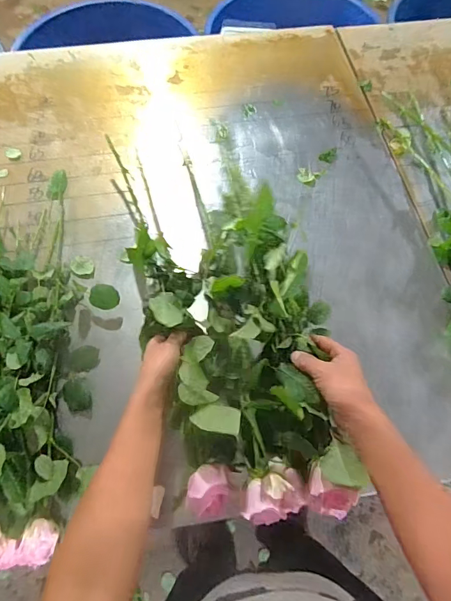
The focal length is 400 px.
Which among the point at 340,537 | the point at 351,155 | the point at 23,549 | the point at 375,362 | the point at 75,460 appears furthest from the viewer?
the point at 340,537

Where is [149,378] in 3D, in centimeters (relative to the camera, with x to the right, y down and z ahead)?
(-9.6, 9.8, 50.4)

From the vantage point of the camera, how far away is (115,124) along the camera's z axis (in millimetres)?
794

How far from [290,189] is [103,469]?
1.851 ft

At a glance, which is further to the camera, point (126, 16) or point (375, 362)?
point (126, 16)

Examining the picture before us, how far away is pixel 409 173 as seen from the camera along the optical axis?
0.79m

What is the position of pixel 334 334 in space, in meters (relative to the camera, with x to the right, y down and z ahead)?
(0.173, 0.053, 0.647)

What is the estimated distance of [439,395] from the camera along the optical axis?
0.61m

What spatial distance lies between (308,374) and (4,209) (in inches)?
22.80

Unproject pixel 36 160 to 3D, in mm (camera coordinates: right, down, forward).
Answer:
(-363, -268, 744)

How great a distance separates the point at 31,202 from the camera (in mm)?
701

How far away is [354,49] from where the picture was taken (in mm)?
921

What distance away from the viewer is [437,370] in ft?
2.03

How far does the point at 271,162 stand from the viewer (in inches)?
30.32

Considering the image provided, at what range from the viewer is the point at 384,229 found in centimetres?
73.1

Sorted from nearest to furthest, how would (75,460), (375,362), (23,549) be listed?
(23,549) → (75,460) → (375,362)

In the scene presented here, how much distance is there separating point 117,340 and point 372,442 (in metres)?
0.38

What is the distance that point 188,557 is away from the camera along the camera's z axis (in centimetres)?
116.6

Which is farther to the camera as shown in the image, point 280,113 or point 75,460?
point 280,113

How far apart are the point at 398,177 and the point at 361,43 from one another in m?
0.40

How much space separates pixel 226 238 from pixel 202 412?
0.898ft

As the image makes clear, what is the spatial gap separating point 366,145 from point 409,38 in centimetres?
41.6

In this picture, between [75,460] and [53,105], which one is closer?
[75,460]
